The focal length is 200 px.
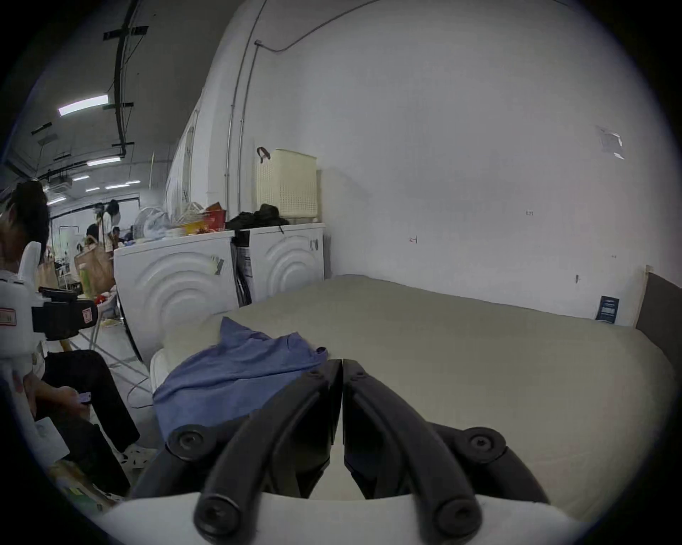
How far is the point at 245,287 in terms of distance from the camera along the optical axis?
1.006 metres

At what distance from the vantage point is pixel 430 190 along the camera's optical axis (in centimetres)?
98.0

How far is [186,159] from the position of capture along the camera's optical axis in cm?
176.3

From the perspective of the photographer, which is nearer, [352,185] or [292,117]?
[352,185]

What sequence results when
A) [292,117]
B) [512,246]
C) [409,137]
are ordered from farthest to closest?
1. [292,117]
2. [409,137]
3. [512,246]

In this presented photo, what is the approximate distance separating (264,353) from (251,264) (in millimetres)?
572

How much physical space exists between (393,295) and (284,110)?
1.966 m

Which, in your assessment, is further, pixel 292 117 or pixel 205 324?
pixel 292 117

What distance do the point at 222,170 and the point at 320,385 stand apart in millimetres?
1944

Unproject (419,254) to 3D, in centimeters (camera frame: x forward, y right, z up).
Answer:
(109.9, 44.8, 10.4)

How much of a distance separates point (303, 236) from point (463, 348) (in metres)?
1.031

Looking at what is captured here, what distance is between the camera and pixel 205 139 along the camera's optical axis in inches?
52.36

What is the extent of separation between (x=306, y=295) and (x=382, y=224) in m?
0.638

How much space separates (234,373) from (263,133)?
6.991ft

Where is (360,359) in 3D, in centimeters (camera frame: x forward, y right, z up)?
(49.4, 5.1, -22.7)

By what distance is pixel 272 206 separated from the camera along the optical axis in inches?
42.47

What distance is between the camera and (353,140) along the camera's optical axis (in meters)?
1.191

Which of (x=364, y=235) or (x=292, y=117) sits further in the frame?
(x=292, y=117)

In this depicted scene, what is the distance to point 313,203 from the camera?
135.9 centimetres

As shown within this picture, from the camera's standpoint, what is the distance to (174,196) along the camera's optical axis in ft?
6.684

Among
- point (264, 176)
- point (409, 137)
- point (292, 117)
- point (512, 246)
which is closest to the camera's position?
point (512, 246)

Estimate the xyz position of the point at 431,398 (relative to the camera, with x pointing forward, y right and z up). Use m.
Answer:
(0.343, 0.189, -0.262)

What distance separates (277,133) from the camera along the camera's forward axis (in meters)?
1.636
